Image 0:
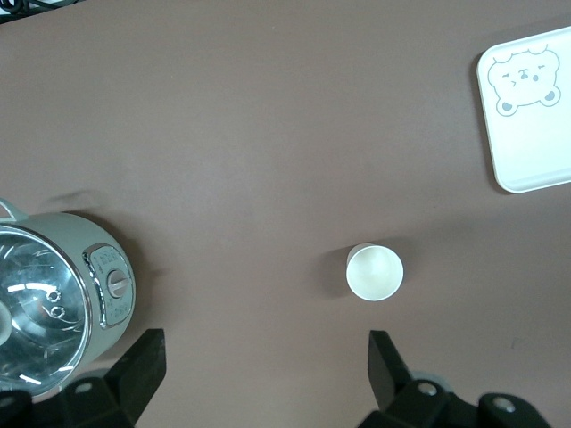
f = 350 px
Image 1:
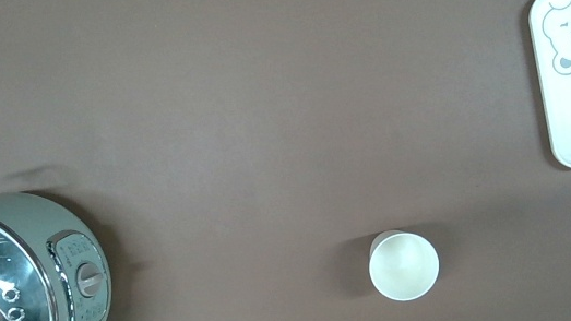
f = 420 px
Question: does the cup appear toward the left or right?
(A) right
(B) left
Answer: A

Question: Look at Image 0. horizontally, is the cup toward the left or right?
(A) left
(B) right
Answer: B

